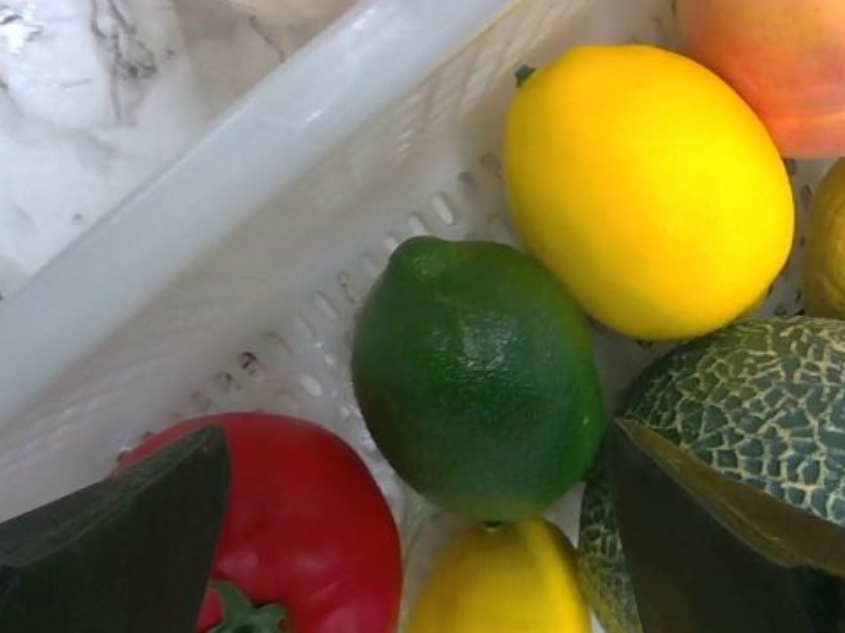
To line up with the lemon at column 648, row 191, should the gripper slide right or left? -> Right
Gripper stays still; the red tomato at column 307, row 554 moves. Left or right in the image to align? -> Right
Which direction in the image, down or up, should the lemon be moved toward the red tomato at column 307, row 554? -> Down
